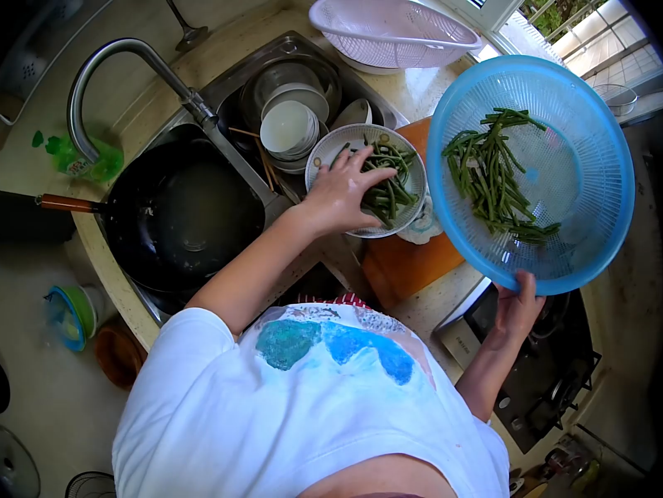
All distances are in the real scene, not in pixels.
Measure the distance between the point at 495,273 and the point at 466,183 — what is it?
0.144 m

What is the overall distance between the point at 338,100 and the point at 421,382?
1.953 feet

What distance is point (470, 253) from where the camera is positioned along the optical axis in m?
0.309

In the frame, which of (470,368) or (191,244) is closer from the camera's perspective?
(470,368)

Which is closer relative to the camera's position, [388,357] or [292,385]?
[292,385]

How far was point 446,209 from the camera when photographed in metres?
0.329

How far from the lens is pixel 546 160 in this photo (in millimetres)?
268

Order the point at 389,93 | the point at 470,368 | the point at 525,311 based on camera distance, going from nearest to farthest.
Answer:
1. the point at 525,311
2. the point at 470,368
3. the point at 389,93

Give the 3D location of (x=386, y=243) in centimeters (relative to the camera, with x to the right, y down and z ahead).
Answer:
(9.3, -0.9, 42.3)

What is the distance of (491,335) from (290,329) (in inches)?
10.88

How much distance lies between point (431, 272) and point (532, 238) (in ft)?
0.648

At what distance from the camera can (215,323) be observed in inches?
10.03

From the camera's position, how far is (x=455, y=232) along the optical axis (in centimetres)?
31.9

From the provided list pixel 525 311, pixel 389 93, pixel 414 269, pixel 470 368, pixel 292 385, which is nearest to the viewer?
pixel 292 385

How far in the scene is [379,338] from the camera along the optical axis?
284mm

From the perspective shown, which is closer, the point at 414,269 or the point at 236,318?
the point at 236,318

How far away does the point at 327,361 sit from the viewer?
0.225 meters

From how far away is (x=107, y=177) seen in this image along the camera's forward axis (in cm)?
43.9

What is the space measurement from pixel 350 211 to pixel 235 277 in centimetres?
16.2

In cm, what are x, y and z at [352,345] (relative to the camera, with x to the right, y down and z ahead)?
(2.4, 10.5, 26.3)

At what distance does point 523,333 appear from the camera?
24.7 centimetres

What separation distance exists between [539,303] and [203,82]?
2.529 feet

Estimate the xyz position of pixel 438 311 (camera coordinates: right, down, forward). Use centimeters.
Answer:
(21.7, 12.3, 47.1)
